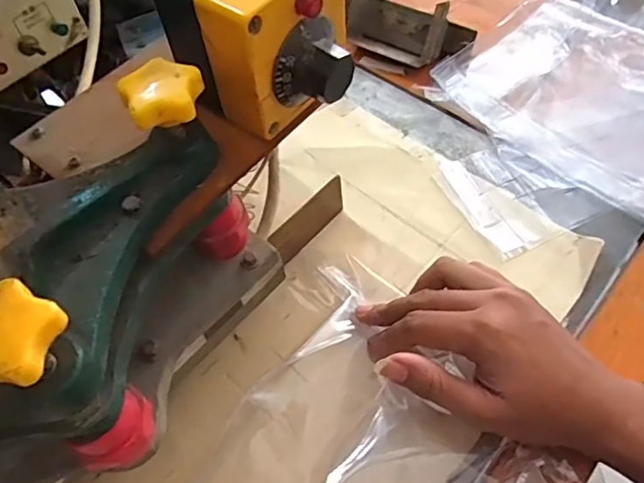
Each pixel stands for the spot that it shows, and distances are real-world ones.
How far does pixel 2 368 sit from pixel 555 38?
0.576 m

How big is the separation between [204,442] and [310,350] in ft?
0.302

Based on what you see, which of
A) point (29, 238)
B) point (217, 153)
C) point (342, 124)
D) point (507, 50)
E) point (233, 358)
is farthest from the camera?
point (507, 50)

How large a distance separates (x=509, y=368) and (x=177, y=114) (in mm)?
229

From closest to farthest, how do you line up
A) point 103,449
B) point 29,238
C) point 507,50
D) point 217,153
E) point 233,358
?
point 29,238, point 103,449, point 217,153, point 233,358, point 507,50

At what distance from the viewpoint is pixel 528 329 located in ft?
1.074

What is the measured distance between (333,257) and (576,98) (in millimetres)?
282

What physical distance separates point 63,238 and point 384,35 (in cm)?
42.3

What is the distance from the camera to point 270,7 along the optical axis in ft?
0.782

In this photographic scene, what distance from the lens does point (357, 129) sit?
510mm

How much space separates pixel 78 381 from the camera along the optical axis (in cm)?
21.1

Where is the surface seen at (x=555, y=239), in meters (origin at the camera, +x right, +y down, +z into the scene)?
(0.187, -0.001, 0.437)

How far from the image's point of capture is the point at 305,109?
29.8 cm

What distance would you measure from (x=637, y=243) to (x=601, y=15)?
10.91 inches

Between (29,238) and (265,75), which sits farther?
(265,75)

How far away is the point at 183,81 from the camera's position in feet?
0.790

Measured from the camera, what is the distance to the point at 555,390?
0.317 metres

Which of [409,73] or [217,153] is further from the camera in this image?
[409,73]

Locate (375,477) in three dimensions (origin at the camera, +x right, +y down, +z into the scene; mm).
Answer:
(34, 149, 351)

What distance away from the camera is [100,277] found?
0.238 m

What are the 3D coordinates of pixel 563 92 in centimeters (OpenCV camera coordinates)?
(22.9, -14.1, 51.4)

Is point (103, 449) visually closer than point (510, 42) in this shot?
Yes

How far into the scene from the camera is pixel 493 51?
574 mm
